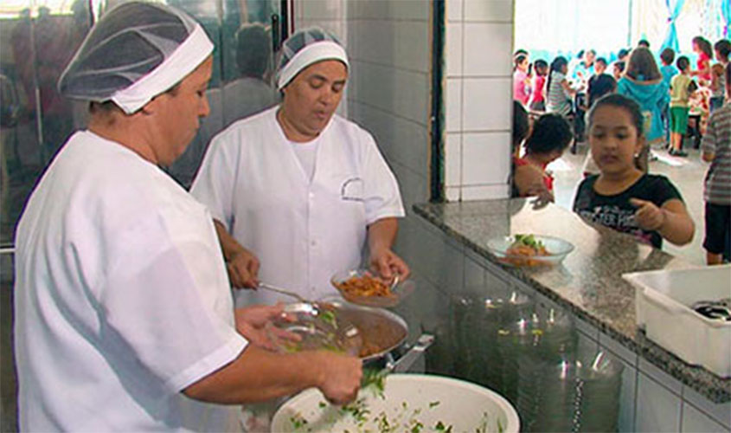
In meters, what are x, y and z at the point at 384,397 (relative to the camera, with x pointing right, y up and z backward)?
(0.04, -0.35, -1.75)

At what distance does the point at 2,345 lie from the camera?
3.76 metres

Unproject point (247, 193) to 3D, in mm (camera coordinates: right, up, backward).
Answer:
(-306, 60, -2334)

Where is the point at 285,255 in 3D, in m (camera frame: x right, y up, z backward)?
(-0.21, -0.10, -2.34)

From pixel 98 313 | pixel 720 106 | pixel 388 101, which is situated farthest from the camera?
pixel 388 101

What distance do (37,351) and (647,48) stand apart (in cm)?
132

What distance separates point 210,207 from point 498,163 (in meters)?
0.83

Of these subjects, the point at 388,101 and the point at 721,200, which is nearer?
the point at 721,200

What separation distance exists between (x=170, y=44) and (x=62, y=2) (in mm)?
2207

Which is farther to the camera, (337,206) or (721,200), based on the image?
(337,206)

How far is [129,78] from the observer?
125 cm

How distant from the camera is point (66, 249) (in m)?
1.21

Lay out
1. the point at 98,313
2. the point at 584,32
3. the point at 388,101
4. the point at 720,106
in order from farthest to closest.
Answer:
the point at 388,101
the point at 584,32
the point at 720,106
the point at 98,313

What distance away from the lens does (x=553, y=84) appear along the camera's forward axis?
85.8 inches

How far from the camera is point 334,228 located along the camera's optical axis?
7.71ft

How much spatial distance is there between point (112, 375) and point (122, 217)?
0.24 meters

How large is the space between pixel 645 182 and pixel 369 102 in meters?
1.57

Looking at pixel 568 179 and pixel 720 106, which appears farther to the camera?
pixel 568 179

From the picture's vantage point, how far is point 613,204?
2029mm

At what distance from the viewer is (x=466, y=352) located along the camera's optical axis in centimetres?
201

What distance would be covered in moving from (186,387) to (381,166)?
1.30 metres

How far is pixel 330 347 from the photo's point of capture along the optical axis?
1.74 m

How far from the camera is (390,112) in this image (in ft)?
9.98
